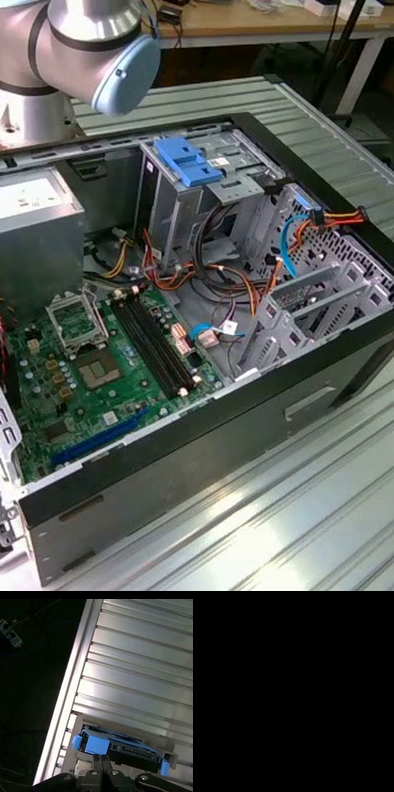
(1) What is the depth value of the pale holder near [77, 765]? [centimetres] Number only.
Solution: 33.3
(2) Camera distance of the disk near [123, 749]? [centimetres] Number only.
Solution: 20.5
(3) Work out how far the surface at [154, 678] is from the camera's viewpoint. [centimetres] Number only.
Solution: 37.2
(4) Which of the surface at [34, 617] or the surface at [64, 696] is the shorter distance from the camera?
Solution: surface at [64, 696]
